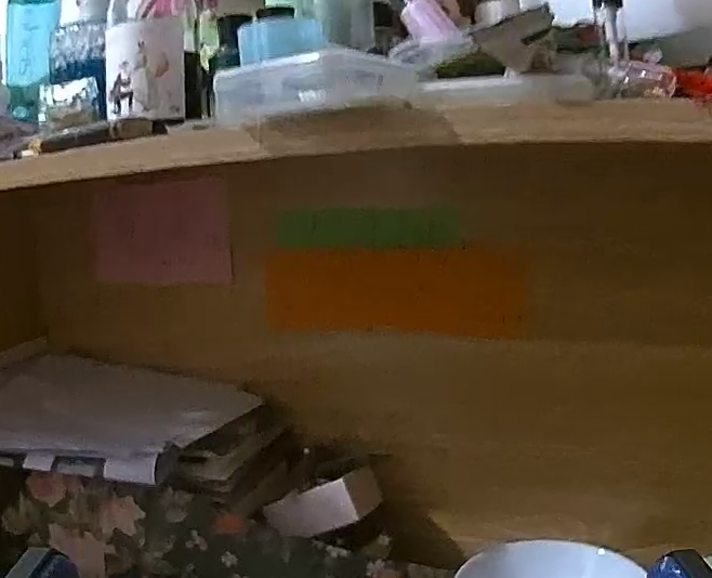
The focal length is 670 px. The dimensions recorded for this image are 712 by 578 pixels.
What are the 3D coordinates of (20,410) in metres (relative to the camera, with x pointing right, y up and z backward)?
(-0.271, -0.092, -0.482)

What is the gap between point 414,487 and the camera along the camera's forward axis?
0.510 m

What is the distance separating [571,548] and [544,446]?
83mm

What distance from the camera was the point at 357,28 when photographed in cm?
35.6

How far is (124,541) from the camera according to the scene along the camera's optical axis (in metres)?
0.434

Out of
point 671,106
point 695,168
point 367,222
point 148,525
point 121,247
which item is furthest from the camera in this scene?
point 121,247

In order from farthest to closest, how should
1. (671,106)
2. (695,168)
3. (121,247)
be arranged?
(121,247) → (695,168) → (671,106)

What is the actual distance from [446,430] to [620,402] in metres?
0.133

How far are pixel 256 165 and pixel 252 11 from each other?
0.121 meters

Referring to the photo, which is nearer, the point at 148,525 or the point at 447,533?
the point at 148,525

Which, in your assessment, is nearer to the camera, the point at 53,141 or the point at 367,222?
the point at 53,141

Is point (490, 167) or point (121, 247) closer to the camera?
point (490, 167)

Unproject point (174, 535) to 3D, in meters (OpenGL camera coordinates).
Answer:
(-0.128, -0.169, -0.431)

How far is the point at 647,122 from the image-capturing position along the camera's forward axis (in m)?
0.210

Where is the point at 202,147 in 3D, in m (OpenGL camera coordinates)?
(-0.065, 0.061, -0.276)

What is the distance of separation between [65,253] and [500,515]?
457 millimetres

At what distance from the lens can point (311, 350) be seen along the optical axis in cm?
52.2

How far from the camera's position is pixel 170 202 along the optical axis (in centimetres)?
54.4

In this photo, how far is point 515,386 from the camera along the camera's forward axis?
0.467 metres

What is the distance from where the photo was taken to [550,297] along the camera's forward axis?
447 millimetres

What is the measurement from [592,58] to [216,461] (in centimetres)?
36.3

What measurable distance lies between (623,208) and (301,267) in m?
0.242

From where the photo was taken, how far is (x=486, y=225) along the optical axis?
454 mm
